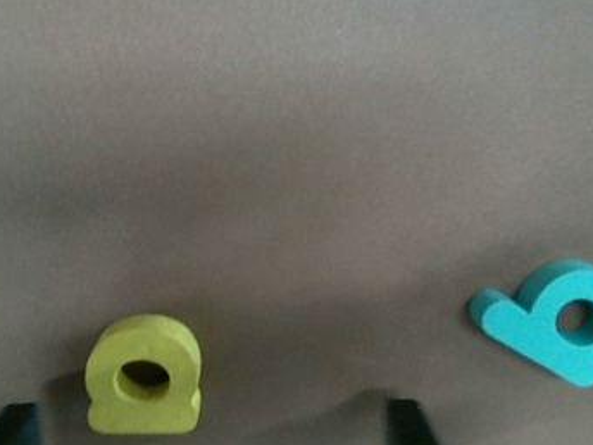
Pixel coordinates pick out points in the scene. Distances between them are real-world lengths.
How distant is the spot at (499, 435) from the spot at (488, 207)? 5.5 cm
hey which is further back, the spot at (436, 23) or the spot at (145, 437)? The spot at (145, 437)
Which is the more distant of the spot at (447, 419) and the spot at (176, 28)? The spot at (447, 419)
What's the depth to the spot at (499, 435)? 16.2 cm
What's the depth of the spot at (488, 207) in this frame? 14.7 cm
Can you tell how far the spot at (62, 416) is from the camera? 15.3 cm
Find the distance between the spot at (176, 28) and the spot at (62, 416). 9.1 cm
